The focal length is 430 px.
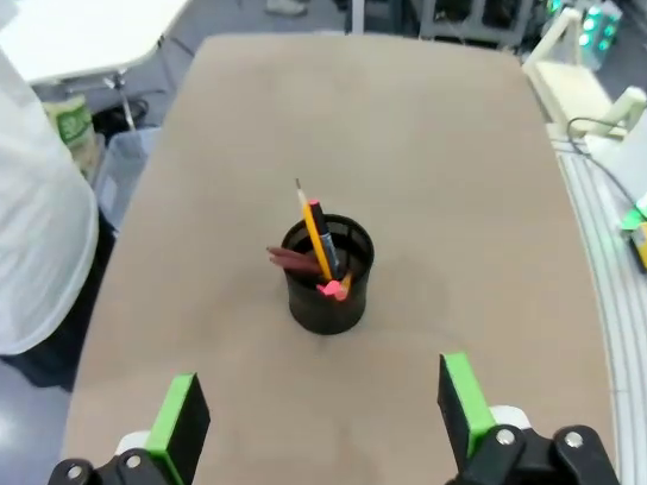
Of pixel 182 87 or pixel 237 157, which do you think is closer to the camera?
pixel 237 157

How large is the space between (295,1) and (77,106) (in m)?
1.630

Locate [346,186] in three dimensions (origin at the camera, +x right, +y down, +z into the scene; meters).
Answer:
(0.030, -0.072, 0.543)

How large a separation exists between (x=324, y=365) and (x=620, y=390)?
1.535 feet

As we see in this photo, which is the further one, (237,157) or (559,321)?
(237,157)

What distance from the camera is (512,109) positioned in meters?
0.631

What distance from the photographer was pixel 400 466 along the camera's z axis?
36.6cm

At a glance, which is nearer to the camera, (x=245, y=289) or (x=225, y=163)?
(x=245, y=289)

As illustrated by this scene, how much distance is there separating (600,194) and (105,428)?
881 millimetres

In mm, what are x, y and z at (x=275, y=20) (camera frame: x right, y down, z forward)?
(-289, -1360, 2393)

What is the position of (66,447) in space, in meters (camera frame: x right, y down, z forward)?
(-0.274, 0.218, 0.365)

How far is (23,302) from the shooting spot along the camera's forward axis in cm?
44.0

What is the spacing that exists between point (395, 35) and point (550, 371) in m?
2.157

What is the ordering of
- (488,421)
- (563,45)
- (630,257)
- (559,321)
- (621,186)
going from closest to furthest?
(488,421) < (559,321) < (630,257) < (621,186) < (563,45)

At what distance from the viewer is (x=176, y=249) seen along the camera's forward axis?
49.4cm

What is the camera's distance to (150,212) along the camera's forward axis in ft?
1.717

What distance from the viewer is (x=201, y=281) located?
472 mm

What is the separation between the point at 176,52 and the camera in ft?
7.179

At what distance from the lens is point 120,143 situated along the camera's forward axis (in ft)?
5.470

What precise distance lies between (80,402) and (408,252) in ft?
1.335

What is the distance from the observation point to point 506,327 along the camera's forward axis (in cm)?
43.9

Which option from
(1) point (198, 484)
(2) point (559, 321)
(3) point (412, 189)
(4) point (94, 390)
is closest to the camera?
(1) point (198, 484)

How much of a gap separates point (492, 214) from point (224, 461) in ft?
1.389
